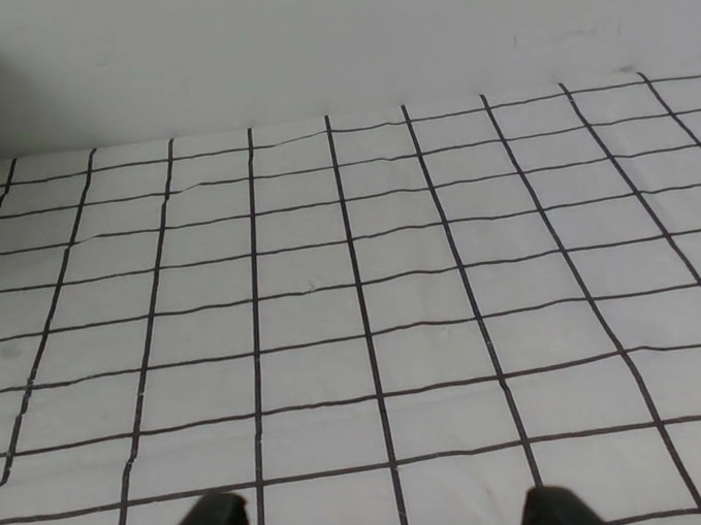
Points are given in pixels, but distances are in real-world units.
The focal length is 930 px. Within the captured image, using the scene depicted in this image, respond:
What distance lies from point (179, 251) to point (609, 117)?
0.257 metres

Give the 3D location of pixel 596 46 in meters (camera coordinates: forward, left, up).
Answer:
(0.577, -0.149, 0.130)

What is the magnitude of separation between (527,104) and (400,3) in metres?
0.096

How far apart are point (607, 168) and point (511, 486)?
23.6 cm

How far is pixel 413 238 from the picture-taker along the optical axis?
457 mm

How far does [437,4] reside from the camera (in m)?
0.556

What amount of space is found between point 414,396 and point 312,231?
5.65 inches

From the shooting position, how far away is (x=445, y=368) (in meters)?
0.369

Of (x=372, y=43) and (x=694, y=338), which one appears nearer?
(x=694, y=338)

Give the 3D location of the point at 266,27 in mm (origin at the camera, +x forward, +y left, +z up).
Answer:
(557, 49, 137)

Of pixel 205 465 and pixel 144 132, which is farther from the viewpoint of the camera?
pixel 144 132

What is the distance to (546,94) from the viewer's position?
0.578 m

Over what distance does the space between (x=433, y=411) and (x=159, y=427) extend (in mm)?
106

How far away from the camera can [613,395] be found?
34.3 cm

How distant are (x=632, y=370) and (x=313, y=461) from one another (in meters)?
0.126

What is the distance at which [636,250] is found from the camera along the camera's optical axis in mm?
424

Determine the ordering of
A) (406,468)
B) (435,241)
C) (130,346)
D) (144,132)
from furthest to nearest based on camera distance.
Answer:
(144,132), (435,241), (130,346), (406,468)

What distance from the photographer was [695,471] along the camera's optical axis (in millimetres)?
307

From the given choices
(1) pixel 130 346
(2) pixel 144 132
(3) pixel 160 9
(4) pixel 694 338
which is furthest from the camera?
(2) pixel 144 132

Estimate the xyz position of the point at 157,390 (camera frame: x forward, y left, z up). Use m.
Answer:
(0.379, 0.079, -0.052)

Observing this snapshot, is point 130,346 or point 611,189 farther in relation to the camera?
point 611,189

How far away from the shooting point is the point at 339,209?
0.491 meters

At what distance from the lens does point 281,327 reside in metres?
0.407
